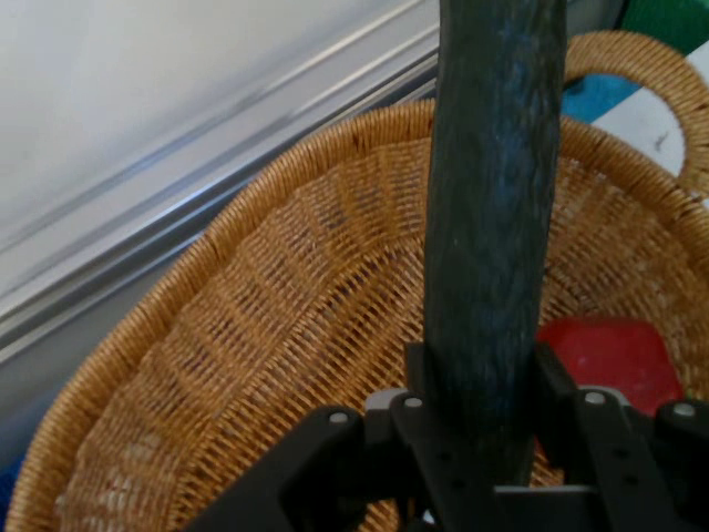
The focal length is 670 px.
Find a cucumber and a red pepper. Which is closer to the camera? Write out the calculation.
Cucumber: pixel (494, 221), depth ≈ 14.9 cm
Red pepper: pixel (608, 354), depth ≈ 30.7 cm
Depths: 14.9 < 30.7
Answer: cucumber
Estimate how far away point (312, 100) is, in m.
0.526
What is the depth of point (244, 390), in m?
0.366
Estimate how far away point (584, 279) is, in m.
0.373
